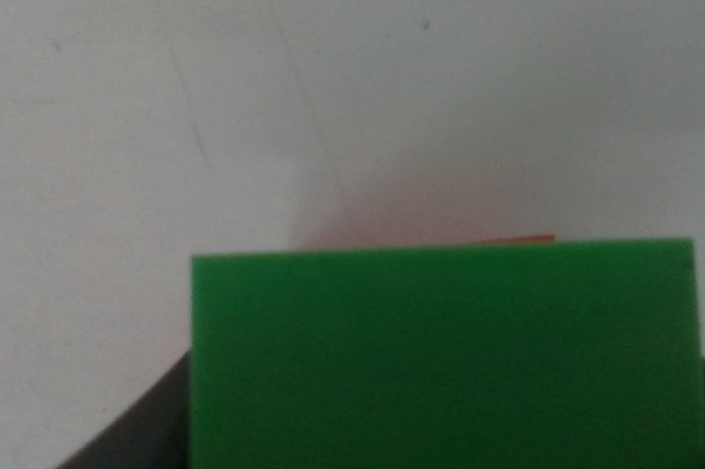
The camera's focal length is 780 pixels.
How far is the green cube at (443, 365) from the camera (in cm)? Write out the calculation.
Real span: about 5.6 cm
Endpoints: (191, 365), (704, 365)
Apparent span = 704 - 191 = 513 px
Distance = focal length * real span / apparent span = 780 * 5.6 / 513 = 8.5 cm
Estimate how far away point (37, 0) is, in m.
0.173
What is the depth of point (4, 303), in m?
0.169
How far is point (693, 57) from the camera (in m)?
0.178
